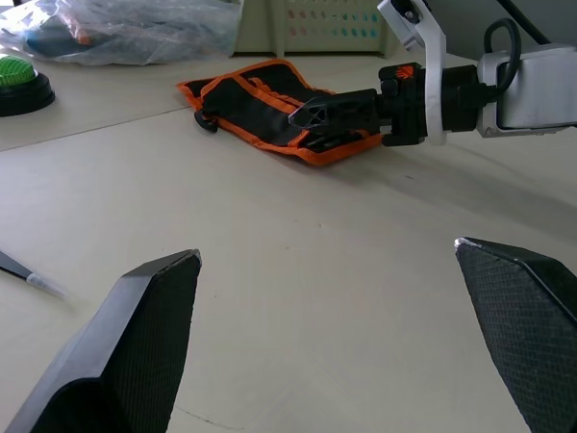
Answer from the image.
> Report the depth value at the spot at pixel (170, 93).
approx. 16.3 inches
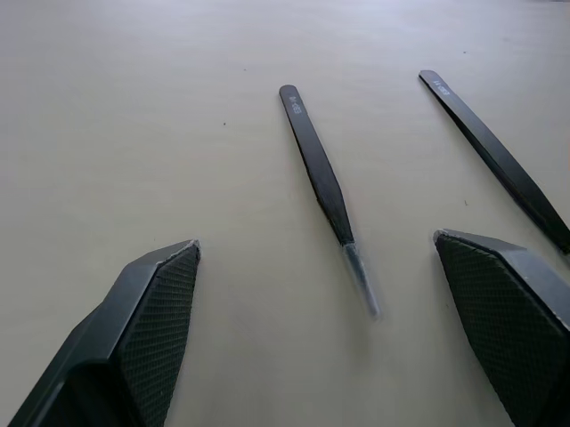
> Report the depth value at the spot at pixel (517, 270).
approx. 2.7 inches
